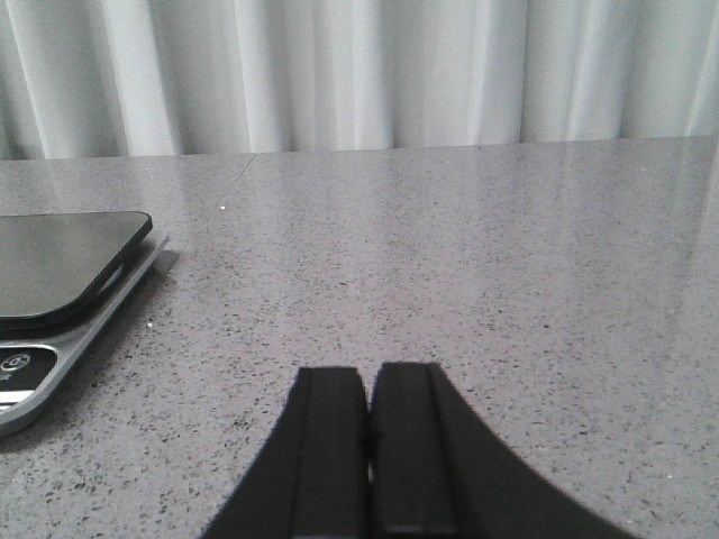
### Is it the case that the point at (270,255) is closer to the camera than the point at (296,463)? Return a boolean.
False

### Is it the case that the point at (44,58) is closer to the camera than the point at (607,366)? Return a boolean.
False

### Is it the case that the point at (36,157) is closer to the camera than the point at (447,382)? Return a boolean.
False

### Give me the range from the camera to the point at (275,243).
427 mm

